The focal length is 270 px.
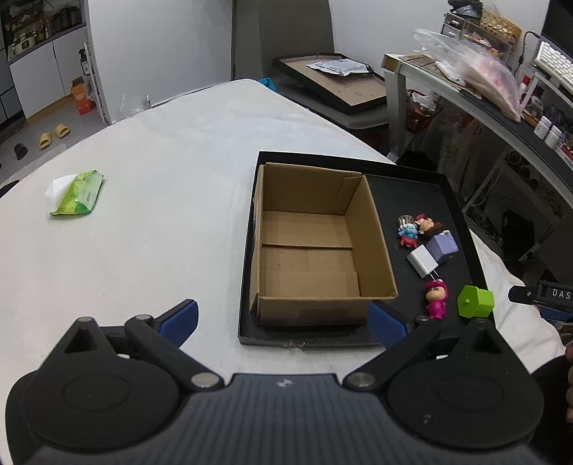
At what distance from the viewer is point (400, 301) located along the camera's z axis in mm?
350

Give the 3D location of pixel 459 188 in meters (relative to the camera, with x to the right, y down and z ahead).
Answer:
(0.557, -0.158, 0.697)

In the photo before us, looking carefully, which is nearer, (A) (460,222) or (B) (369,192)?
(B) (369,192)

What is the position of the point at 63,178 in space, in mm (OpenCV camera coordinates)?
(-407, -112, 358)

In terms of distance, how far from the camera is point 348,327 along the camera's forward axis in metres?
0.32

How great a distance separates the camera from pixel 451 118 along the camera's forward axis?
652 mm

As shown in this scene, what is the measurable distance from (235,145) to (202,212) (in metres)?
0.20

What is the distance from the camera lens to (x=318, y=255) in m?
0.38

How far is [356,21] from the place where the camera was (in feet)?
2.53

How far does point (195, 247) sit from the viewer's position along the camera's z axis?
0.37 metres

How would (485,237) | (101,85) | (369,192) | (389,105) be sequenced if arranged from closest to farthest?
1. (369,192)
2. (389,105)
3. (485,237)
4. (101,85)

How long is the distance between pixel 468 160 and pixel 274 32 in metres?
0.77

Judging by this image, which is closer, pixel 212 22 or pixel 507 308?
pixel 507 308

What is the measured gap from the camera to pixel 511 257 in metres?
0.61

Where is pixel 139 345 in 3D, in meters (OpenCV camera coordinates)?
(-0.047, 0.035, 0.073)

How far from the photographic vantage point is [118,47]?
93.6cm

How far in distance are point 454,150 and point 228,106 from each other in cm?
66.7

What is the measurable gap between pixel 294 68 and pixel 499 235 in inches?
34.26

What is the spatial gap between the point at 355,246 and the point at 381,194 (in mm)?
157

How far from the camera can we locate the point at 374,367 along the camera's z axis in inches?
2.49

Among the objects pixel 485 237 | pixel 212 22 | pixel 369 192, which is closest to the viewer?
pixel 369 192

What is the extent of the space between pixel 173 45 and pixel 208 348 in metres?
1.61
